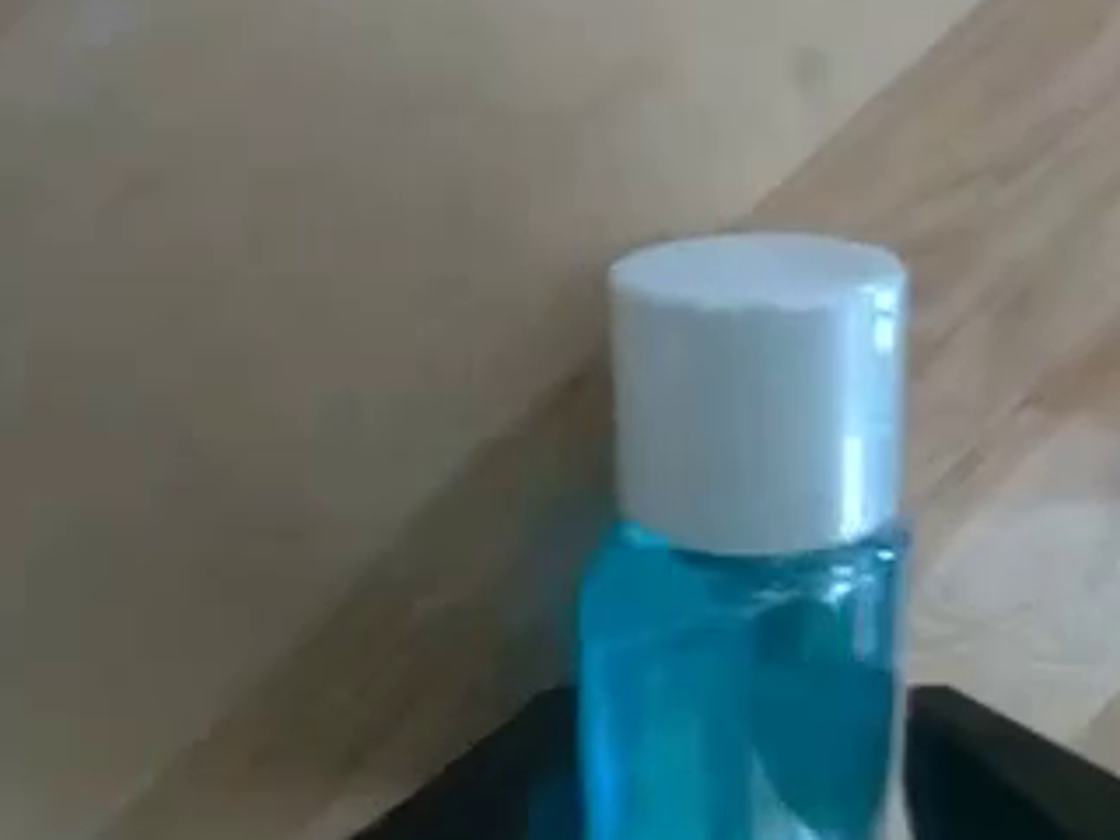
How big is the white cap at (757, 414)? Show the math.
Physical size ≈ 2.3 cm
Endpoints: (757, 236), (757, 554)
Size in pixels = 554 - 236 = 318 px
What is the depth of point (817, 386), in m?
0.073
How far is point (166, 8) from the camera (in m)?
0.063
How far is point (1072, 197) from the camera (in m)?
0.095
